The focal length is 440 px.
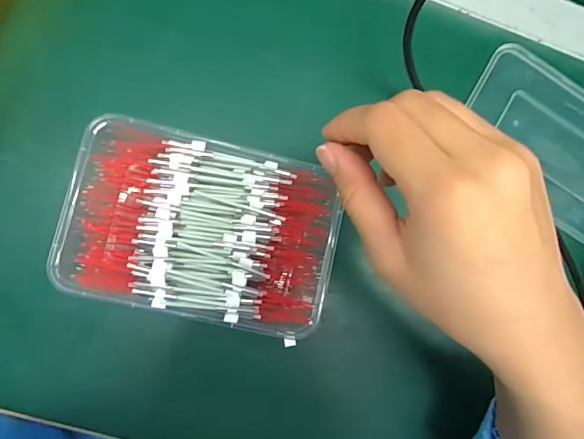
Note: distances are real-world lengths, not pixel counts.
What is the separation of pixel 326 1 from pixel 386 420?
348mm

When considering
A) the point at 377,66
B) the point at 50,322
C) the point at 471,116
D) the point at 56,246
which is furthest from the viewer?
the point at 377,66

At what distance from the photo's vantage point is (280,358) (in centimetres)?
36.5

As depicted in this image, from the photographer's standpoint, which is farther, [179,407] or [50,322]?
[179,407]

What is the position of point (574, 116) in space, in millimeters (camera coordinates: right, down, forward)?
(241, -88, 379)

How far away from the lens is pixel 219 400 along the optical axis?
35.5 centimetres

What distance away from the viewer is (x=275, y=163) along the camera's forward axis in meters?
0.287

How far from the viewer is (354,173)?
19.4 centimetres

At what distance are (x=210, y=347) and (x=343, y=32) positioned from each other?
0.287m

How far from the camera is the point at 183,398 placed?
0.347 m

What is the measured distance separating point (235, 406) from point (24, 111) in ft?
0.908

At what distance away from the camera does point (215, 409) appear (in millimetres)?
353

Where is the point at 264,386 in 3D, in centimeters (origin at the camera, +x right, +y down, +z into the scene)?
(-2.3, 13.6, 36.3)

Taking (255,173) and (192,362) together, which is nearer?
(255,173)

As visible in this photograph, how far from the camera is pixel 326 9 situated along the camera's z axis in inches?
14.89

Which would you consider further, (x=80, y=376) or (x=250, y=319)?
(x=80, y=376)

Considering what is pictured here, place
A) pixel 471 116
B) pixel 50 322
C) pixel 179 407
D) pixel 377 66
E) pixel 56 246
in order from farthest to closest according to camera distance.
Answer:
pixel 377 66, pixel 179 407, pixel 50 322, pixel 56 246, pixel 471 116

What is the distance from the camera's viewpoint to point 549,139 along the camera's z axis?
0.375 meters

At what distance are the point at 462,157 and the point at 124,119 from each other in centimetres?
20.4

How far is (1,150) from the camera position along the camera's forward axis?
31.7cm

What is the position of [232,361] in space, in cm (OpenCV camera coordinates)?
(-4.9, 11.6, 36.1)

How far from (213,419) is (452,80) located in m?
0.337

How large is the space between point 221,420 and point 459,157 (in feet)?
0.948
